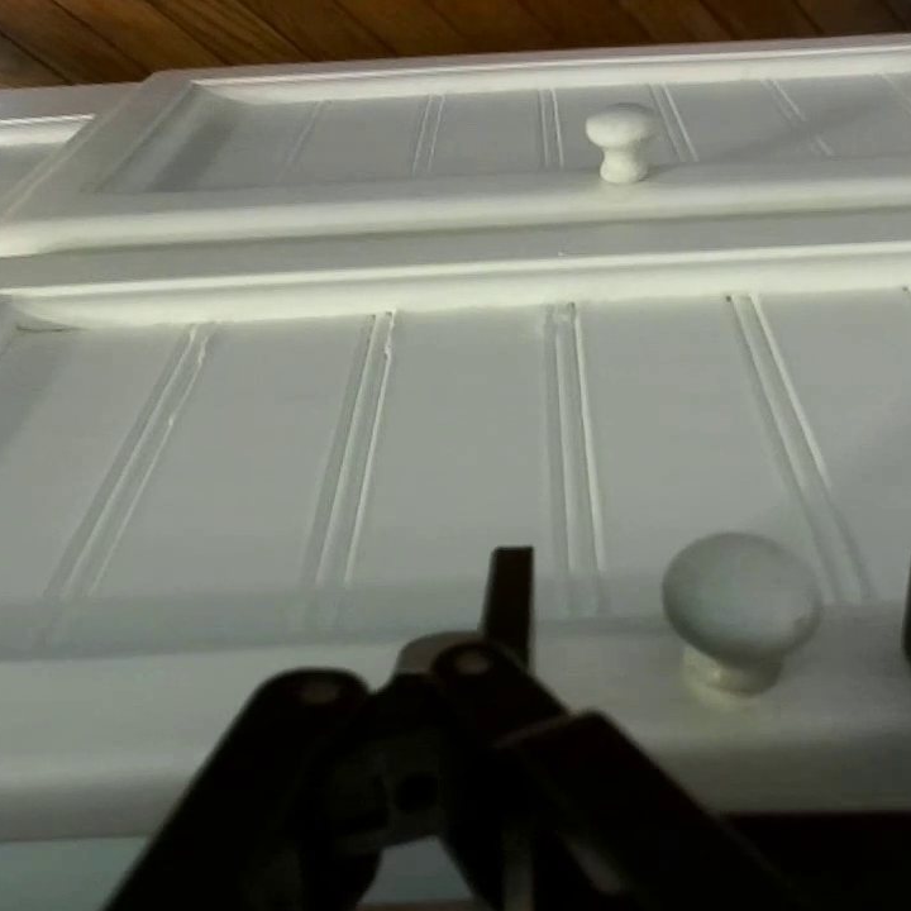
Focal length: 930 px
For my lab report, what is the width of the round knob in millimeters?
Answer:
26mm
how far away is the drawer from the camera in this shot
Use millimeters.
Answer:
245mm
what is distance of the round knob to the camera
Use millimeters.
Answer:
162mm
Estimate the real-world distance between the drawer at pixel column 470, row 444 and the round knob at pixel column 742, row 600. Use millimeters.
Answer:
104mm
